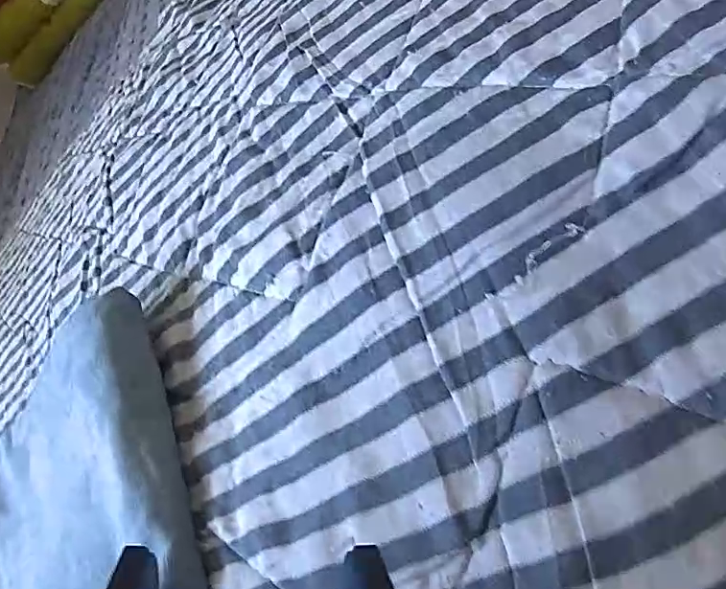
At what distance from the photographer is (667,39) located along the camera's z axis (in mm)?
155

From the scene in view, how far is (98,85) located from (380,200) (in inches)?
23.00

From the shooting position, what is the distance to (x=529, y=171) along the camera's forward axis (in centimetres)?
17.1

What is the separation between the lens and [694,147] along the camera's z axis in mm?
139

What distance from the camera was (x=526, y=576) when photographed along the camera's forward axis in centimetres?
12.3

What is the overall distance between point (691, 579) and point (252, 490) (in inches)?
5.70

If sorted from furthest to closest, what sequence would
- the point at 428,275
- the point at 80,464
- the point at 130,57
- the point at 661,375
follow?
the point at 130,57 > the point at 80,464 > the point at 428,275 > the point at 661,375

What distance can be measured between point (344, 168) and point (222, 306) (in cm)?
7.9

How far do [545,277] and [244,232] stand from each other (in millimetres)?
143

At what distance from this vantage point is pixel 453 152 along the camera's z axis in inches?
7.62

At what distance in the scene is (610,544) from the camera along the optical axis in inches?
4.52

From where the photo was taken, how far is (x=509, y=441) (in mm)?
141

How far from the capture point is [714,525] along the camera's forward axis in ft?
0.335

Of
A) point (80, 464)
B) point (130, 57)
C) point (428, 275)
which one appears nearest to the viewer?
point (428, 275)

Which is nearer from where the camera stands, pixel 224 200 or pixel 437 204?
pixel 437 204

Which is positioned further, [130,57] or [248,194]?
[130,57]

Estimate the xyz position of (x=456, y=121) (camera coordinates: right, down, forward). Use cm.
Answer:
(3.4, -6.1, 19.8)

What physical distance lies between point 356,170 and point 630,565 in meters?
0.163

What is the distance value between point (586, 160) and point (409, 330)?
0.074 meters

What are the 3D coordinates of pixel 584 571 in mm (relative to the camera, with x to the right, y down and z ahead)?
(52, 58, 115)

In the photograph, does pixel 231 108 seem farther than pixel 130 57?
No

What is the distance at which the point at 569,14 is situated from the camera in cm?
18.4

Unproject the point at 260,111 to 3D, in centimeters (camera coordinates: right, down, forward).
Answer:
(-4.9, -9.5, 29.1)
